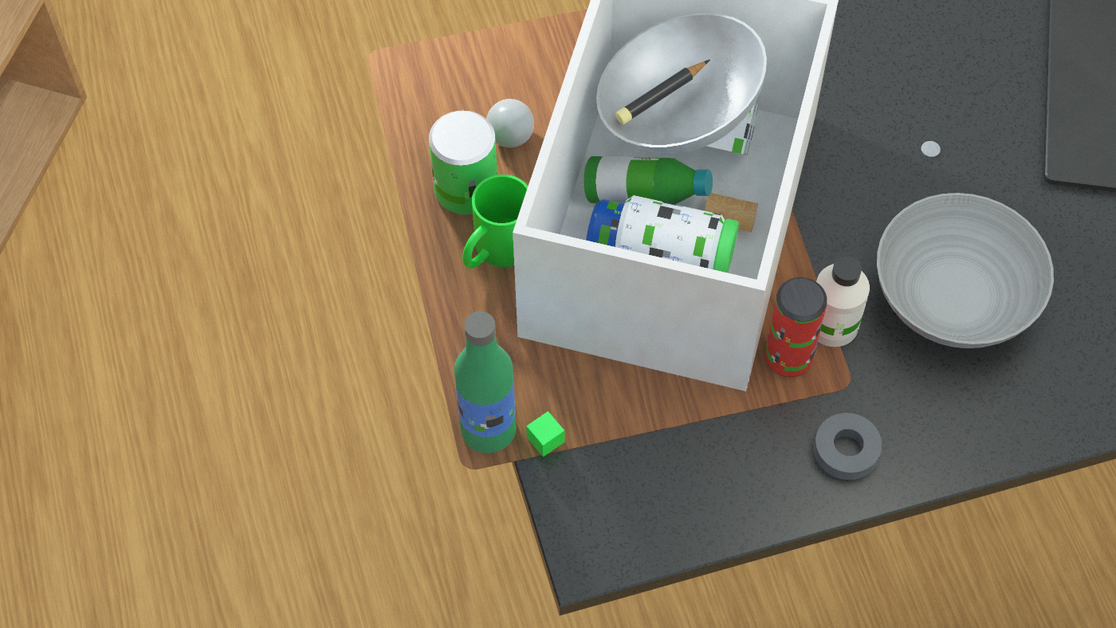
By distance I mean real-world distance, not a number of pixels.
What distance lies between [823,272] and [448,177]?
43.0 cm

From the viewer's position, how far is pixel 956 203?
2099 mm

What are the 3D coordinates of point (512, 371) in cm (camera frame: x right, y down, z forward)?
(-4.7, 5.9, 189.5)

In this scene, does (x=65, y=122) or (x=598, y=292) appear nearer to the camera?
(x=598, y=292)

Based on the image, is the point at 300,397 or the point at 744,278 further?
the point at 300,397

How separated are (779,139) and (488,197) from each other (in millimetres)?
362

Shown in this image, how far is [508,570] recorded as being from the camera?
9.219 ft

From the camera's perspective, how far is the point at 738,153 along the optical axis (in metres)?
2.189

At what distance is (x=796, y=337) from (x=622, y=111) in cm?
31.4

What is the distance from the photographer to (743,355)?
197.1 centimetres

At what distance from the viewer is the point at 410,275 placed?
3064 mm

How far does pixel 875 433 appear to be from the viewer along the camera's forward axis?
78.50 inches

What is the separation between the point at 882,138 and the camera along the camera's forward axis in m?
2.204

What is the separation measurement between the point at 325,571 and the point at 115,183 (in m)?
0.806

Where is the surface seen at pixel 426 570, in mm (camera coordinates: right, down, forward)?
(-198, 387, 2810)

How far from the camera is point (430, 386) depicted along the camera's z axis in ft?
9.722

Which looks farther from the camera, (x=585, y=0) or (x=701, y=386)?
(x=585, y=0)
